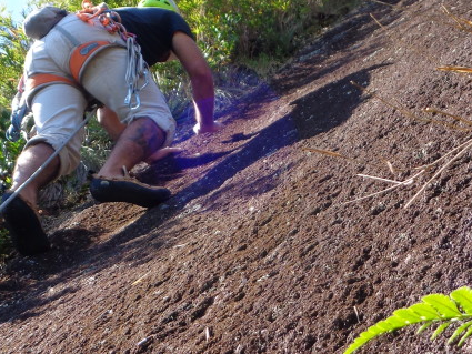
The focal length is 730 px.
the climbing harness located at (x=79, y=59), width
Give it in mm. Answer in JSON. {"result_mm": 451}
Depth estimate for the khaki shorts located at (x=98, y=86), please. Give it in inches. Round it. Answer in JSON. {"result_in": 97}
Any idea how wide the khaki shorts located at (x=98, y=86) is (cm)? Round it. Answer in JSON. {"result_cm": 50}
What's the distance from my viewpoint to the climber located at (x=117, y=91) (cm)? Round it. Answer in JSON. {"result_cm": 247}
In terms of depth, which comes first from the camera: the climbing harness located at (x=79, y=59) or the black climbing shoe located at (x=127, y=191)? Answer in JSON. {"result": "black climbing shoe"}
